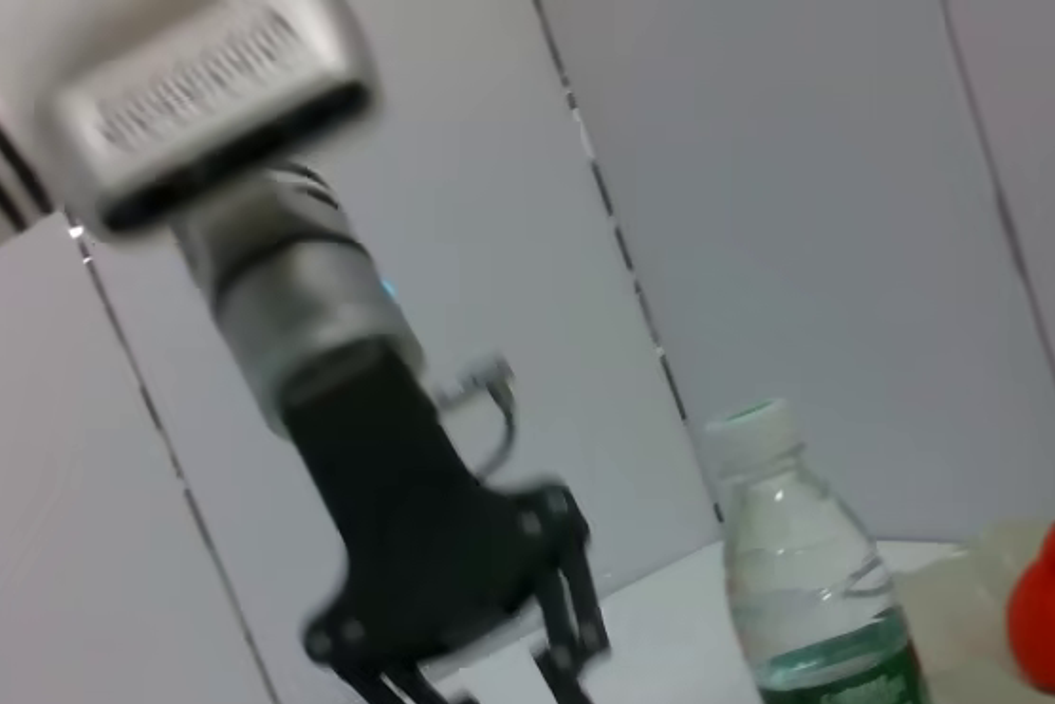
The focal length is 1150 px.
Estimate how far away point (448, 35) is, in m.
0.93
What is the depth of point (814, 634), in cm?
40.4
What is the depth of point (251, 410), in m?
0.86
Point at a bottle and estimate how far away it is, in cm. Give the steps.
Position in the image: (818, 621)
Edges: (755, 674), (903, 622)
Size in pixels = sqrt((903 - 755)^2 + (674 - 622)^2) = 157 px
Physical size ≈ 5.6 cm
Distance from the camera = focal length * physical size / size in pixels = 1150 * 5.6 / 157 = 41.0 cm
